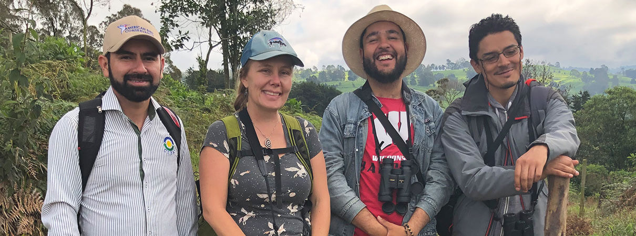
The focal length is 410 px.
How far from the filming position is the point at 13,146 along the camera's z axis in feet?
10.9

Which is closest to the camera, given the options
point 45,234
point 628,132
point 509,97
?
point 509,97

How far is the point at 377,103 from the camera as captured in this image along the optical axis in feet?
10.4

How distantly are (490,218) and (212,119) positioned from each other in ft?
20.2

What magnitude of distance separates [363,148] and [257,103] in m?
0.92

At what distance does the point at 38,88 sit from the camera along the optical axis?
2863 mm

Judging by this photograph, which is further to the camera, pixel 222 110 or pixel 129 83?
pixel 222 110

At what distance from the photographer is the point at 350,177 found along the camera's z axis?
3.02 m

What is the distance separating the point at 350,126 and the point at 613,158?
3573 centimetres

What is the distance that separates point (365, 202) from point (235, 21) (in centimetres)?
1633

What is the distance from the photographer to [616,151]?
31.3 metres

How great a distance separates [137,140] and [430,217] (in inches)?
79.4

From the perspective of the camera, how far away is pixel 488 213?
8.95 feet

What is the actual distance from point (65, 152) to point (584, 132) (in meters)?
38.0

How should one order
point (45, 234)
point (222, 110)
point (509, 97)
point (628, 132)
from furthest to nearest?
point (628, 132), point (222, 110), point (45, 234), point (509, 97)

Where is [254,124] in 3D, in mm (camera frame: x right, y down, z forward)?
(-395, 41, 2557)

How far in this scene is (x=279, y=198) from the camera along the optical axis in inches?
92.7

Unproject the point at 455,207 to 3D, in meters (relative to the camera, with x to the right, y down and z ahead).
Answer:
(1.01, 0.66, 3.00)

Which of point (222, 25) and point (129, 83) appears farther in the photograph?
point (222, 25)

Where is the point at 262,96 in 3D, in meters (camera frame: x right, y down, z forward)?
(-0.34, -0.13, 2.50)

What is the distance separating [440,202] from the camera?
117 inches

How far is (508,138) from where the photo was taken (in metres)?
2.71

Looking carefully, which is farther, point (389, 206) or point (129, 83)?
point (389, 206)
